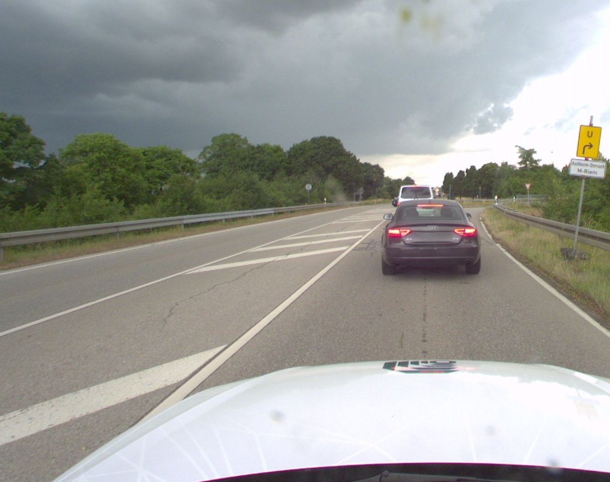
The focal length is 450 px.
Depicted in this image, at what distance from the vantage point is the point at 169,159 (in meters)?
65.8

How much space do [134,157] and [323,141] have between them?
32.8 meters

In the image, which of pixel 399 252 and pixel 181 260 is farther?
pixel 181 260

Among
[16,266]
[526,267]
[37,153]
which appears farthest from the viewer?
[37,153]

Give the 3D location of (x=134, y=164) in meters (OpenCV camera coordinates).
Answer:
(-17.75, -8.53, 54.29)

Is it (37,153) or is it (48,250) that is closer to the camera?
(48,250)

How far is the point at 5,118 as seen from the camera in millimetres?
43002

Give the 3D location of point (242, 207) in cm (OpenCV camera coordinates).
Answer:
(-370, -225, 3111)

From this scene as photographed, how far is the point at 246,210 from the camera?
31689 millimetres

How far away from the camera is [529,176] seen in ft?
233

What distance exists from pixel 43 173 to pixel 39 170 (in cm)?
107

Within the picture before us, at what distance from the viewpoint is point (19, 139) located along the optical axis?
41.5 m

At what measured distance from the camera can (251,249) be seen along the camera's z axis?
1350 centimetres

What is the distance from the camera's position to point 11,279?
10.2m

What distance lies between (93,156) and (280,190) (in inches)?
818

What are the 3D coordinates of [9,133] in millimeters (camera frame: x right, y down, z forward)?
(-22780, -8829, 42101)

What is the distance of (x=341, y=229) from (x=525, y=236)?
9.28 meters

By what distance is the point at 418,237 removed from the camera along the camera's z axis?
734 centimetres

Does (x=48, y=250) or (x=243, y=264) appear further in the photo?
(x=48, y=250)

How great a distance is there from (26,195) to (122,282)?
4445 cm

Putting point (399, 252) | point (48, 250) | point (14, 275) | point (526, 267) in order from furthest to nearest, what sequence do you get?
1. point (48, 250)
2. point (14, 275)
3. point (526, 267)
4. point (399, 252)

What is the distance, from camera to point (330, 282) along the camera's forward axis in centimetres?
792

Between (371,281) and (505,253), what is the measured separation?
4444 mm
